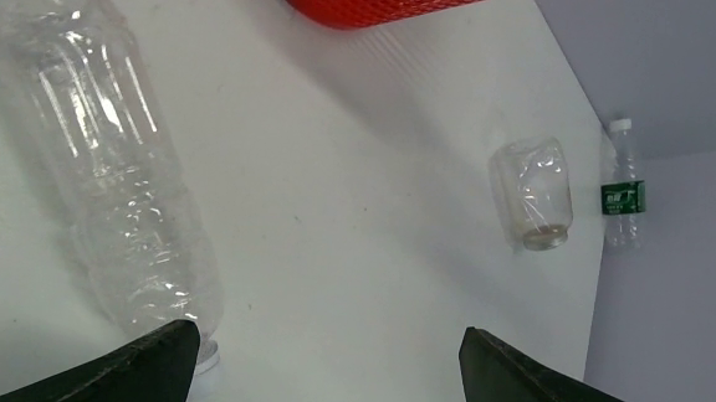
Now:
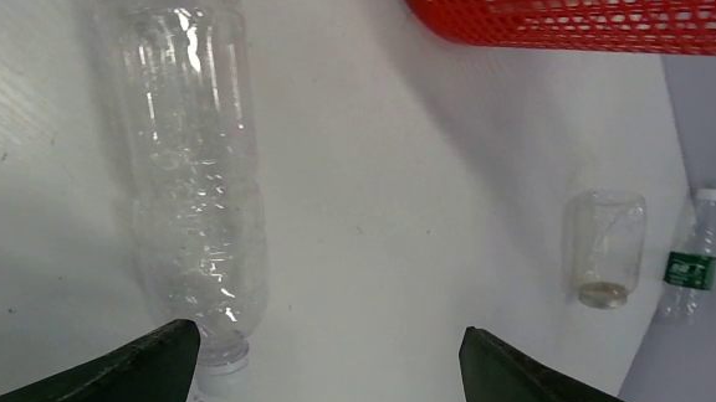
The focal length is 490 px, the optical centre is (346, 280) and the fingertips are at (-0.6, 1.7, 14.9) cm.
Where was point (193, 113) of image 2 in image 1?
[106, 127]
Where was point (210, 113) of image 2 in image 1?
[123, 124]
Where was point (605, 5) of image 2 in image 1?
out of view
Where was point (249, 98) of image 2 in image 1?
[157, 109]
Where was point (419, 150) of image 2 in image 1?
[336, 135]
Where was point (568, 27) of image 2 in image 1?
out of view
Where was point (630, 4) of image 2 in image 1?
out of view
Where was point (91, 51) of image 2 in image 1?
out of view
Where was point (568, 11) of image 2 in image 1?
out of view
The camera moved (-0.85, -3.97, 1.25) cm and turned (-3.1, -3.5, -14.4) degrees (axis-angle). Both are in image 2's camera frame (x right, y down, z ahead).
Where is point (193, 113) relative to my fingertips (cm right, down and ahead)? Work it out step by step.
Match in image 1: (106, 127)
Lens distortion: small
With the camera's turn undone = (106, 127) rotated by (3.1, 3.5, 14.4) degrees = (185, 50)
Parallax in y = 50 - 113 = -63 px
Pixels from centre = 50 - 280 = -230 px
Depth = (focal length · move down - pixels from centre · move ahead) / parallax = (490 · (-3.97) - (-230) · 1.25) / (-63) = (-1945.3 - (-287.5)) / (-63) = -1657.8 / (-63) = 26.3 cm
Right of the camera = (x - centre x) · depth / focal length = (193 - 346) · 26.3 / 490 = -8.2 cm
Down from the camera = (y - centre y) · depth / focal length = (113 - 280) · 26.3 / 490 = -9.0 cm
From the fingertips = (right, down, depth) - fingertips = (-8.2, -9.0, 26.3) - (-0.6, 1.7, 14.9) = (-7.6, -10.7, 11.4) cm
Between the fingers? no
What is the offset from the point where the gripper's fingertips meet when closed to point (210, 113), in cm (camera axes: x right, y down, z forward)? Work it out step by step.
Match in image 1: (123, 124)
Lens distortion: small
With the camera's turn undone = (123, 124) rotated by (3.1, 3.5, 14.4) degrees = (202, 51)
Parallax in y = 51 - 113 = -62 px
Pixels from centre = 51 - 280 = -229 px
Depth = (focal length · move down - pixels from centre · move ahead) / parallax = (490 · (-3.97) - (-229) · 1.25) / (-62) = (-1945.3 - (-286.25)) / (-62) = -1659.05 / (-62) = 26.8 cm
Right of the camera = (x - centre x) · depth / focal length = (210 - 346) · 26.8 / 490 = -7.4 cm
Down from the camera = (y - centre y) · depth / focal length = (113 - 280) · 26.8 / 490 = -9.1 cm
From the fingertips = (right, down, depth) - fingertips = (-7.4, -9.1, 26.8) - (-0.6, 1.7, 14.9) = (-6.8, -10.8, 11.9) cm
Between the fingers? no
